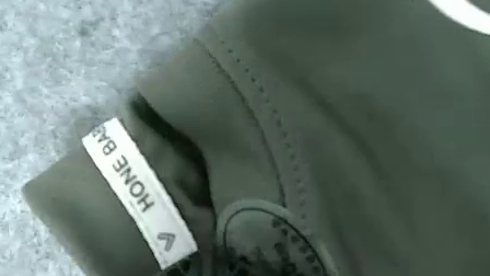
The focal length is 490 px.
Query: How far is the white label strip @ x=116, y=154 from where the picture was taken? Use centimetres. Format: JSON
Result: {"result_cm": 12.7}
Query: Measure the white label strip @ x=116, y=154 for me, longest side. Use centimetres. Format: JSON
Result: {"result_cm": 4.0}
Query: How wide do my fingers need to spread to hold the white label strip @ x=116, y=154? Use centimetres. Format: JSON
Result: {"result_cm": 1.1}
